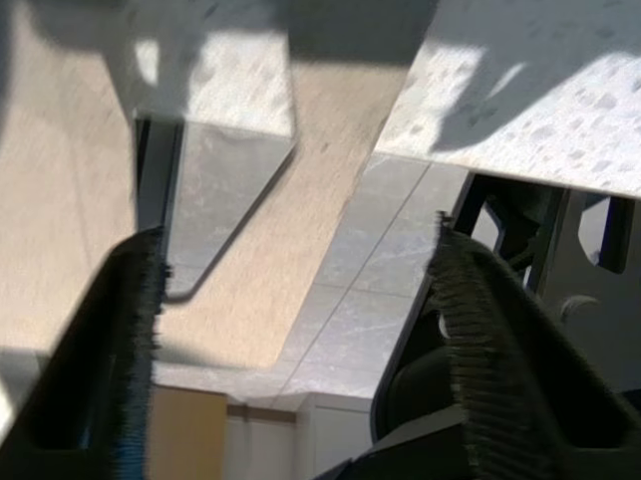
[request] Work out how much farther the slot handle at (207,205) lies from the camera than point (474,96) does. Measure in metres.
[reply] Just about 0.021 metres.
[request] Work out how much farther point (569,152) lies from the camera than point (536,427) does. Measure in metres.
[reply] Just about 0.060 metres.
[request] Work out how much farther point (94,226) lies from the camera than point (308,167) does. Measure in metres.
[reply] Just about 0.020 metres.
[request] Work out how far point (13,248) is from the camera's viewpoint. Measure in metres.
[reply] Point (13,248) sits about 0.164 metres away.
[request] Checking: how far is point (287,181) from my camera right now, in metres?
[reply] Point (287,181) sits about 0.138 metres away.
